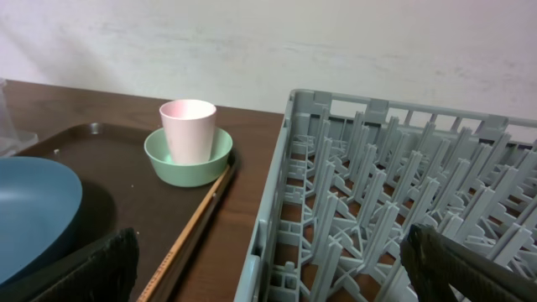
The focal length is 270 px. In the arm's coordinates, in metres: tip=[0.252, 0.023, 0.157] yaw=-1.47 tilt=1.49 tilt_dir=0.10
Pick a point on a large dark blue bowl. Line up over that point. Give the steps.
Large dark blue bowl: pixel (39, 184)
Where the gripper would land: below the picture
Gap right in the picture ≈ -0.259 m
Gap up in the picture ≈ 0.188 m
Picture right, in the arm's axes = (cos(yaw), sin(yaw)) = (cos(-1.47), sin(-1.47)) = (0.101, -0.995)
Picture up, in the arm's axes = (-sin(yaw), cos(yaw)) = (0.995, 0.101)
Move = gap right * picture right + gap up * picture up = -0.259 * (0.101, -0.995) + 0.188 * (0.995, 0.101) = (0.161, 0.277) m
Target = tip + move = (0.252, 0.023) + (0.161, 0.277) = (0.413, 0.300) m
Distance to move = sqrt(0.161^2 + 0.277^2) = 0.320 m
Already lined up (within 0.02 m)? 0.320 >= 0.02, so no
